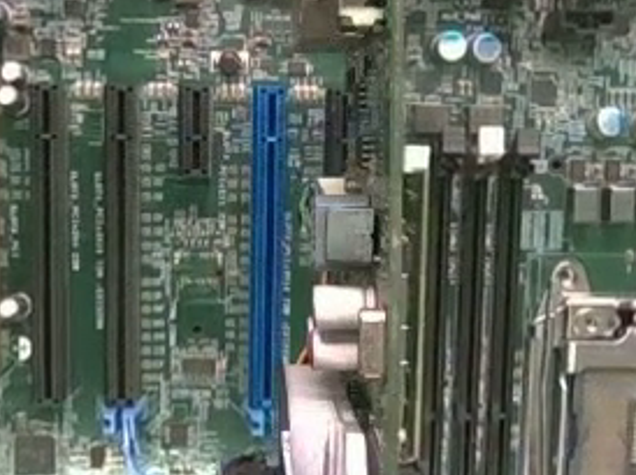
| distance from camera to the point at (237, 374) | 0.262 meters. |
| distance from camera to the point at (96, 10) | 0.248 meters. |
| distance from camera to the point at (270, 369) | 0.260 meters. |
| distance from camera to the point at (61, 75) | 0.249 meters. |
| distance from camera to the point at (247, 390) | 0.263 meters. |
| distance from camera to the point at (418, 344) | 0.261 meters. |
